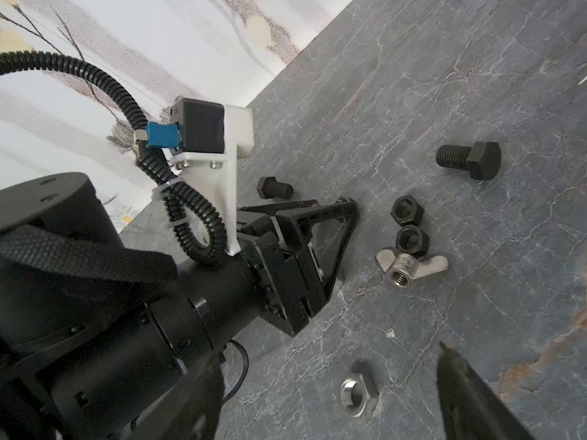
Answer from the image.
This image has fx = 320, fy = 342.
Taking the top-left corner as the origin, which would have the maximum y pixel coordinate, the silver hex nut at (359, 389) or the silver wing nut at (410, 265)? The silver hex nut.
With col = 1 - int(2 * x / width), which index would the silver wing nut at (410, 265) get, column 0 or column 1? Column 0.
